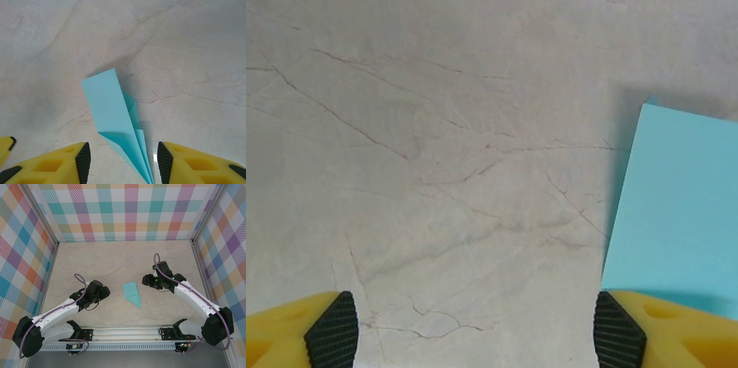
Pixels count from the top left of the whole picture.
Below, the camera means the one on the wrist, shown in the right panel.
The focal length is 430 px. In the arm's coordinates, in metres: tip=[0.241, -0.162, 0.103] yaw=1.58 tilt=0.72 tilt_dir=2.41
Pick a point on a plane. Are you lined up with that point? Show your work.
Plane: pixel (695, 210)
Going straight down, the gripper lands at: (361, 253)
Gap right in the picture ≈ 0.173 m
Gap up in the picture ≈ 0.009 m
Picture right, in the arm's axes = (cos(yaw), sin(yaw)) = (cos(1.58), sin(1.58)) = (-0.009, 1.000)
Picture up, in the arm's axes = (-sin(yaw), cos(yaw)) = (-1.000, -0.009)
Move = gap right · picture right + gap up · picture up = 0.173 · (-0.009, 1.000) + 0.009 · (-1.000, -0.009) = (-0.011, 0.173) m
Target = tip + move = (0.241, -0.162) + (-0.011, 0.173) = (0.230, 0.011) m
Distance to move = √((-0.011)² + 0.173²) = 0.173 m
Lined up (within 0.02 m)? 0.173 ≥ 0.02, so no
